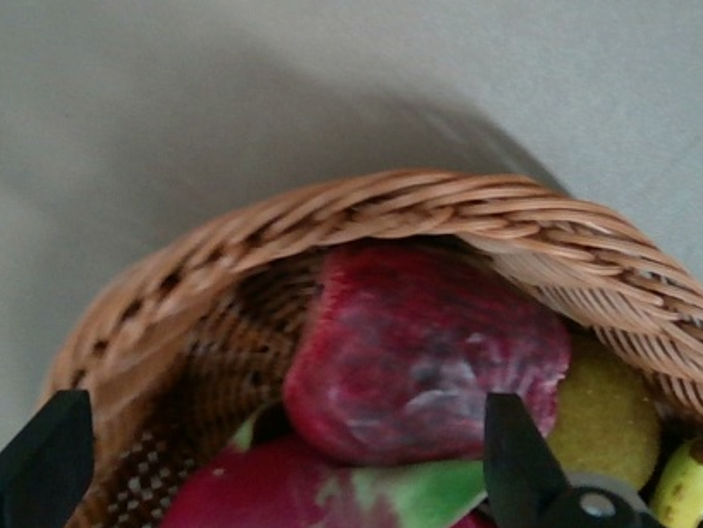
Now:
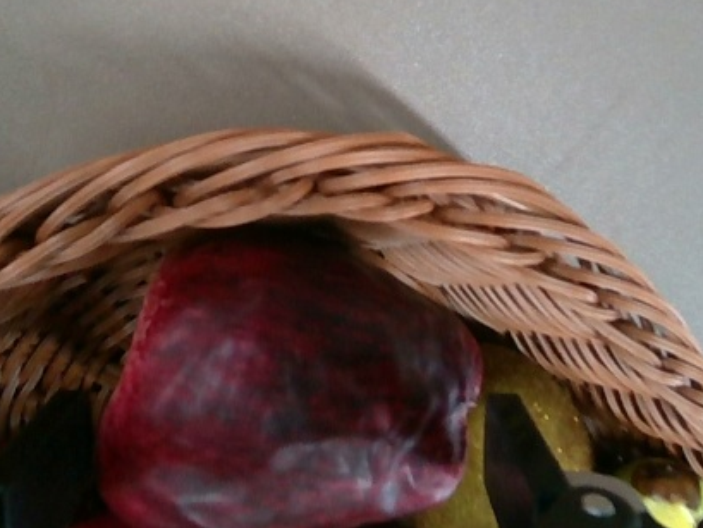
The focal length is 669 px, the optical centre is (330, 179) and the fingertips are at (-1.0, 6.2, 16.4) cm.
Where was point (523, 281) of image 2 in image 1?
[605, 286]
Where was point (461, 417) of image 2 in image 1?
[552, 384]
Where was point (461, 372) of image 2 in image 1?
[554, 351]
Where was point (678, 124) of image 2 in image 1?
out of view
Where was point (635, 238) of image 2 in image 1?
out of view
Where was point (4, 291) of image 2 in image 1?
[236, 275]
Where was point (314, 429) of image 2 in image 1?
[446, 381]
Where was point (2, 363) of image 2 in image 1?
[199, 326]
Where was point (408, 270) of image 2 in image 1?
[512, 272]
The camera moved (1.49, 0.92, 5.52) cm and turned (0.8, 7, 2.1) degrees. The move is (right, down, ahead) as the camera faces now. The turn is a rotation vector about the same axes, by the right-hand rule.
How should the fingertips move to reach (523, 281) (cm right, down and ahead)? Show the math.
In image 1: (605, 286)
Lens distortion: small
Without the rotation = (605, 286) rotated by (-0.8, -7, -2.1) degrees = (518, 283)
Disparity in x = 518 - 523 = -5 px, too small to triangulate
Depth by eye ≈ 15.0 cm
Right of the camera = (x - centre x) * depth / focal length = (523 - 330) * 15.0 / 669 = 4.3 cm
Down from the camera = (y - centre y) * depth / focal length = (281 - 179) * 15.0 / 669 = 2.3 cm
Offset = (right, down, depth) - fingertips = (4.3, 2.3, 15.0) - (-1.0, 6.2, 16.4) = (5.3, -3.9, -1.4) cm
If I closed now, would that point be between the fingertips? no
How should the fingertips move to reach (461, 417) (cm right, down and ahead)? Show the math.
In image 1: (552, 384)
Lens distortion: small
Without the rotation = (552, 384) rotated by (-0.8, -7, -2.1) degrees = (472, 381)
Disparity in y = 381 - 417 = -36 px
Pixels from centre = 381 - 179 = 202 px
Depth = (focal length * move down - pixels from centre * move ahead) / disparity = (669 * 0.92 - 202 * 5.52) / (-36) = (615.48 - 1115.04) / (-36) = -499.56 / (-36) = 13.9 cm
Right of the camera = (x - centre x) * depth / focal length = (461 - 330) * 13.9 / 669 = 2.7 cm
Down from the camera = (y - centre y) * depth / focal length = (417 - 179) * 13.9 / 669 = 4.9 cm
Offset = (right, down, depth) - fingertips = (2.7, 4.9, 13.9) - (-1.0, 6.2, 16.4) = (3.7, -1.3, -2.5) cm
If I closed now, would that point be between the fingertips? maybe
